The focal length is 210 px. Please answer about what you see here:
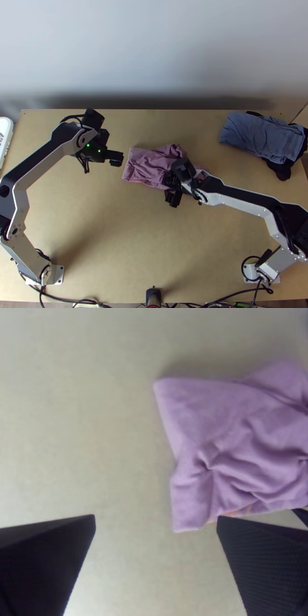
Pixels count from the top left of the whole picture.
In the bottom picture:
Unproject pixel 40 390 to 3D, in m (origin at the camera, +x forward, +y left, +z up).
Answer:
(0.181, 0.111, 0.071)

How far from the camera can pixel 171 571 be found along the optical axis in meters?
0.198

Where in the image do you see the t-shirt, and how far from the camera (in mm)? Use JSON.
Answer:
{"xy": [245, 438], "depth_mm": 192}

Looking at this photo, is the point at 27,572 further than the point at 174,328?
No

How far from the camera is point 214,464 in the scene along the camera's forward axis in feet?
0.616

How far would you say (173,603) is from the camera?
195mm

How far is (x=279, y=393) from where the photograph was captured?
0.203 meters

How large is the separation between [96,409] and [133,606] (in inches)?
7.96

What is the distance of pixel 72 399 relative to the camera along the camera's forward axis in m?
0.188

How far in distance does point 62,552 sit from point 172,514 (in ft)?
0.430

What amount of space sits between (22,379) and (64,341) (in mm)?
59

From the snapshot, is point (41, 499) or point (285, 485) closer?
point (41, 499)

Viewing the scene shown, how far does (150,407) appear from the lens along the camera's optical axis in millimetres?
205

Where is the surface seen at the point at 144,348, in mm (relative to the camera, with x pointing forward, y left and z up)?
(209, 10, 123)

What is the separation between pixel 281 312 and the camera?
0.282 m

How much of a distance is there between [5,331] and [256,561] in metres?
0.308

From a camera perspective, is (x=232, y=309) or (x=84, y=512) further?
(x=232, y=309)

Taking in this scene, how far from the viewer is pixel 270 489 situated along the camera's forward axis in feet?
0.644
